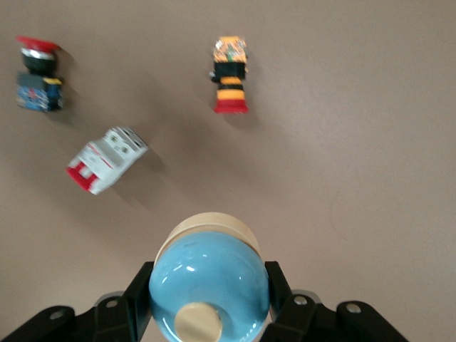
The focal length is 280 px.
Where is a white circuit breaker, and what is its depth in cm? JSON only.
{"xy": [107, 157], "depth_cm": 28.7}
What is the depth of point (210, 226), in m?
0.135
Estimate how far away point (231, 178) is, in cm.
34.4
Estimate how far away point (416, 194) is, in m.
0.324
